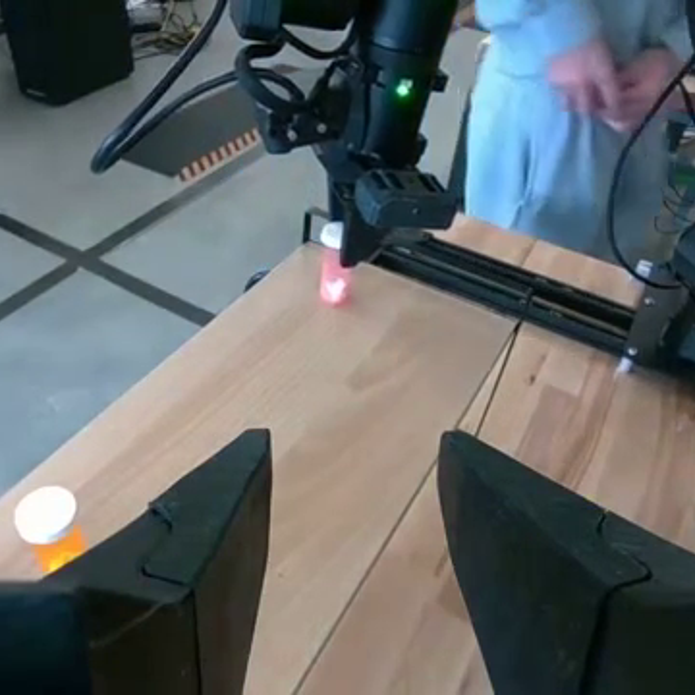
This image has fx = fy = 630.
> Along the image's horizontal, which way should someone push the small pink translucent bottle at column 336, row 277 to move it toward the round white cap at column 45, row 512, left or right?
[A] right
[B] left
B
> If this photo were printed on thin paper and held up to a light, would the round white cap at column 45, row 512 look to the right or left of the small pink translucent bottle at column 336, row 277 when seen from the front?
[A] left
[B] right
A
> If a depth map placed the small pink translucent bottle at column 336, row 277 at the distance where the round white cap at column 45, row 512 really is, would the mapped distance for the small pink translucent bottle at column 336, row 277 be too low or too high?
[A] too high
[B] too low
B
